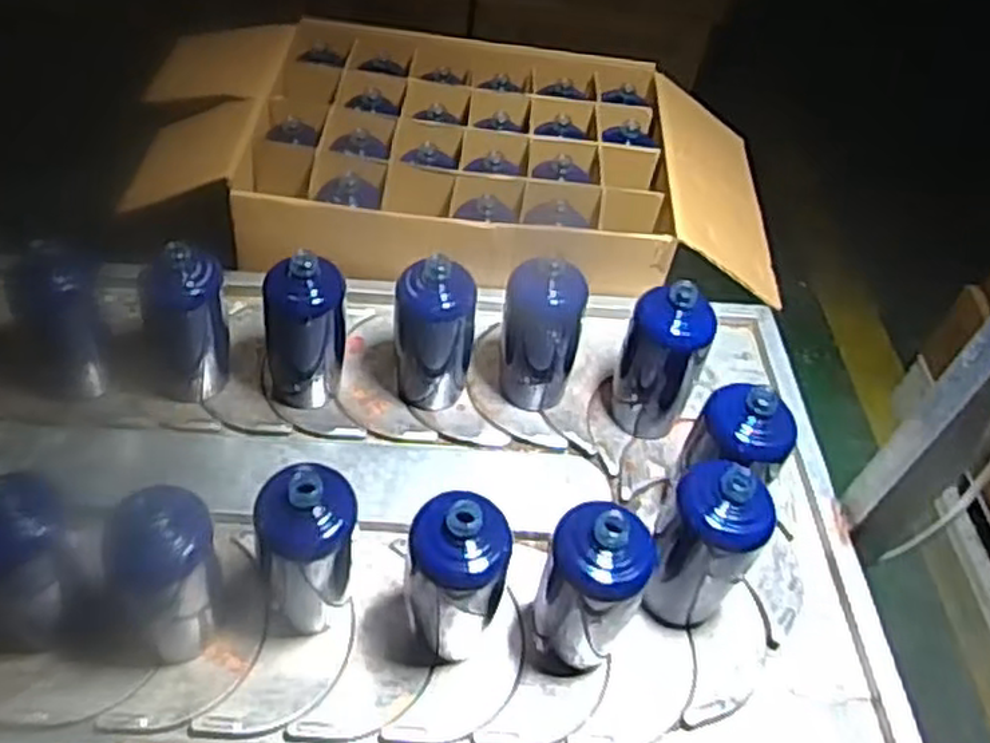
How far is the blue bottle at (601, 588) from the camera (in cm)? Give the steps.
Opposite edges: (622, 506), (557, 669)
True size ≈ 14.7 cm
Apparent size = sqrt((622 - 557)^2 + (669 - 506)^2) = 175 px
Focal length ≈ 870 px
Depth = focal length * true size / apparent size = 870 * 14.7 / 175 = 73.1 cm
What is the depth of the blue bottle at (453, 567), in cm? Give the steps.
Opposite edges: (460, 491), (451, 665)
True size ≈ 14.6 cm
Apparent size = sqrt((460 - 451)^2 + (665 - 491)^2) = 174 px
Depth = focal length * true size / apparent size = 870 * 14.6 / 174 = 73.0 cm
